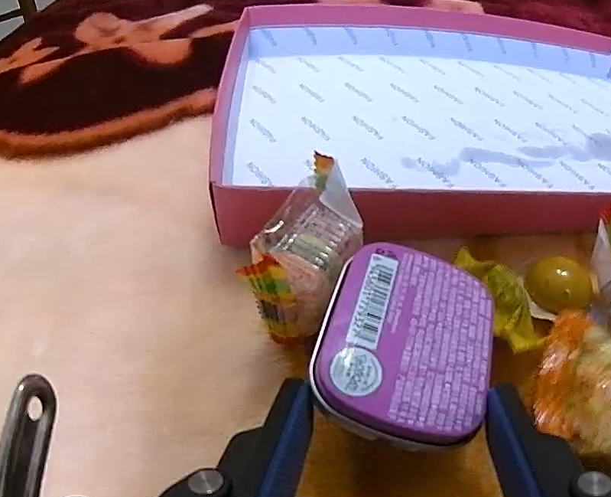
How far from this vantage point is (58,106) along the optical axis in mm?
268

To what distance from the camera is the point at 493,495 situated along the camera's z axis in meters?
0.121

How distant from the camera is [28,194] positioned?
22.0 centimetres

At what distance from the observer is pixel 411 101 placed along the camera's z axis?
0.251 meters

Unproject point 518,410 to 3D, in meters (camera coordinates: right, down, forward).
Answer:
(0.047, 0.037, 0.094)

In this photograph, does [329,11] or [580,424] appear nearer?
[580,424]

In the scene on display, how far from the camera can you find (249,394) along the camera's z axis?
14.8cm

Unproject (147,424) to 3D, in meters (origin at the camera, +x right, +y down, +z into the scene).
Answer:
(-0.054, 0.056, 0.141)

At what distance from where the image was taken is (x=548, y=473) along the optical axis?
0.234 ft

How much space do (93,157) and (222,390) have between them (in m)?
0.155

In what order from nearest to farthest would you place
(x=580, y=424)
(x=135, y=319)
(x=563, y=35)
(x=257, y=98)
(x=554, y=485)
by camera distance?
(x=554, y=485), (x=580, y=424), (x=135, y=319), (x=257, y=98), (x=563, y=35)

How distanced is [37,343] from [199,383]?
7.5 centimetres

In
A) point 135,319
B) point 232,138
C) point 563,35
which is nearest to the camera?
point 135,319

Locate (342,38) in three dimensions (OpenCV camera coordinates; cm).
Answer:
(1.9, -13.7, 28.5)

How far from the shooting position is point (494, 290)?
6.05 inches

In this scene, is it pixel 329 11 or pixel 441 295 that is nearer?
pixel 441 295

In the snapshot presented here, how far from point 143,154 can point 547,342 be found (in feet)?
0.676

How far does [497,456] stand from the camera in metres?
0.096

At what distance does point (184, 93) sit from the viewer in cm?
26.3

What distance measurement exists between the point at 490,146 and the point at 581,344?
4.97 inches

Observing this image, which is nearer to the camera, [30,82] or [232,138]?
[232,138]

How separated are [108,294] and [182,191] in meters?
0.059

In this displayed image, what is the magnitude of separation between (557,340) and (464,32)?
0.759 ft
